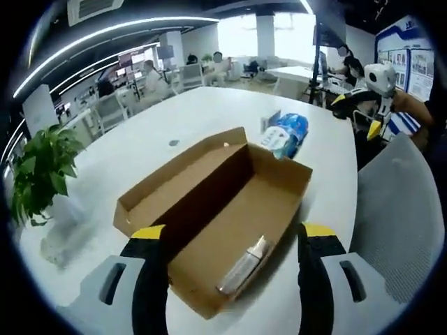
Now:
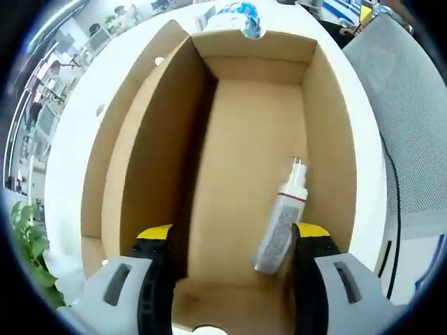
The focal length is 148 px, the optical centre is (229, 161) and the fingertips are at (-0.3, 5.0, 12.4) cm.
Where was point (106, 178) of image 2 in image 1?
[156, 189]
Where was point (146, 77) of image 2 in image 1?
[214, 147]
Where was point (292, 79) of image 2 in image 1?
[295, 190]
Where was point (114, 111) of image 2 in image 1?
[185, 157]
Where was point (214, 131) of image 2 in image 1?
[235, 201]
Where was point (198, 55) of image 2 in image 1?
[246, 156]
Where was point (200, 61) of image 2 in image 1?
[247, 160]
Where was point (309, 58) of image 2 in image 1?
[307, 181]
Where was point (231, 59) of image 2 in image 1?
[265, 165]
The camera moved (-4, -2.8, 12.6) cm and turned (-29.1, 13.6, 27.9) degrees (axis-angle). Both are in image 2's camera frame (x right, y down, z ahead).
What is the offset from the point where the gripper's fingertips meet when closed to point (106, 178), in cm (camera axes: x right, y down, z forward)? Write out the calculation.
In image 1: (156, 189)
Lens distortion: too large to triangulate
Estimated depth ≈ 17.3 cm
Right of the camera ≈ -19.6 cm
Down from the camera ≈ 2.6 cm
From the fingertips = (right, down, depth) − fingertips = (-19.6, 2.6, 17.3) − (-0.3, 5.0, 12.4) = (-19.3, -2.4, 4.9) cm
Between the fingers? no
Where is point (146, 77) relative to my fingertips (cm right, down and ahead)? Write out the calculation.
In image 1: (214, 147)
Lens distortion: too large to triangulate
Estimated depth ≈ 20.1 cm
Right of the camera ≈ -14.9 cm
Down from the camera ≈ -15.1 cm
From the fingertips = (right, down, depth) − fingertips = (-14.9, -15.1, 20.1) − (-0.3, 5.0, 12.4) = (-14.6, -20.1, 7.7) cm
Between the fingers? no
